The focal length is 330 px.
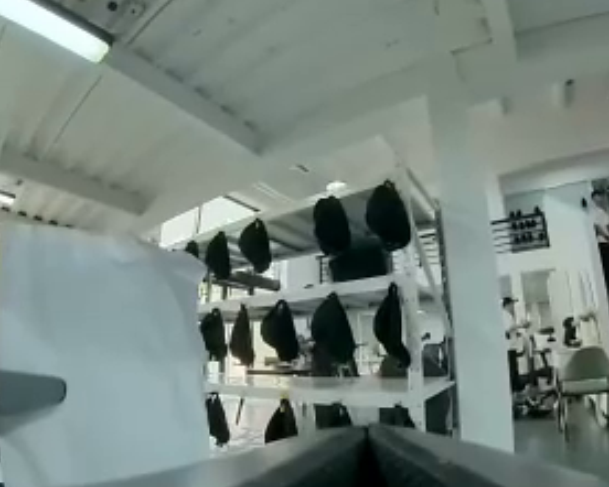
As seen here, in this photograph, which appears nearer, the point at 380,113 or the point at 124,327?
the point at 124,327

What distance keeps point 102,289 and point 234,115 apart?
2.349 meters

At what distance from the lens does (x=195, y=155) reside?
115.74 inches

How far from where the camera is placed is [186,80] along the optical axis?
2076 mm

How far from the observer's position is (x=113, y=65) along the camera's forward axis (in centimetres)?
173.7

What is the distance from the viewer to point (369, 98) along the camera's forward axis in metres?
2.038

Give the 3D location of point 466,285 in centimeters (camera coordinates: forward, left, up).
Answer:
(135.6, -71.8, -18.4)

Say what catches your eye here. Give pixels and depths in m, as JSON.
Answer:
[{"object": "sheet", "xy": [102, 358], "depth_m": 0.300}]

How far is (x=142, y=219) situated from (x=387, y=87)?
3066mm

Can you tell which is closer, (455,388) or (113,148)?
(455,388)

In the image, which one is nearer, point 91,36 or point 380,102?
point 91,36

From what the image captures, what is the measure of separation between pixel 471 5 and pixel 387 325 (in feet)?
5.517

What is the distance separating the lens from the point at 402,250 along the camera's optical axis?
1137mm

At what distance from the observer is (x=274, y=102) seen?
7.482 feet

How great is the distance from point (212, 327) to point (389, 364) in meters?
0.907

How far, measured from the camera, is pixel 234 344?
147.1 centimetres

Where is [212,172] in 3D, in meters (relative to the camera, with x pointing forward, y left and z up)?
(3.041, 0.838, 0.640)

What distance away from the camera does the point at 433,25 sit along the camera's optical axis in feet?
5.147
